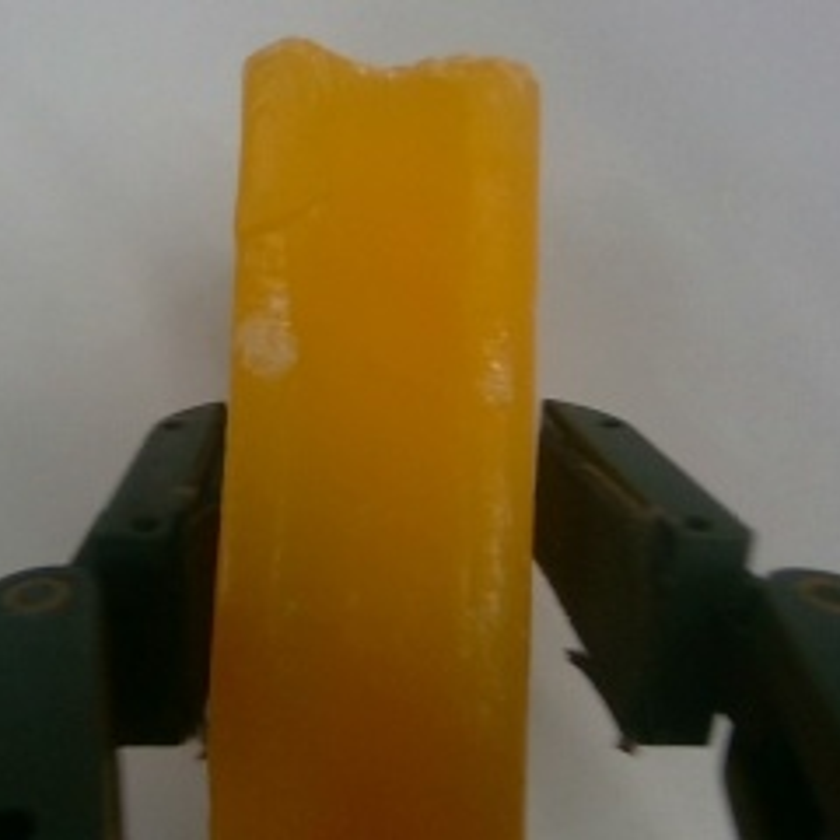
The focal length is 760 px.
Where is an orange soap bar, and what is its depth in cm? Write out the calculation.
Position in the image: (369, 621)
Opposite edges: (229, 440), (530, 448)
Size in the image = √((530 - 229)² + (448 - 440)²) = 301 px
Physical size ≈ 2.9 cm
Depth = focal length × physical size / size in the image = 760 × 2.9 / 301 = 7.3 cm
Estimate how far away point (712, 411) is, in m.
0.135
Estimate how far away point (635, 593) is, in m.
0.074
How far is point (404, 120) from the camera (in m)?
0.069
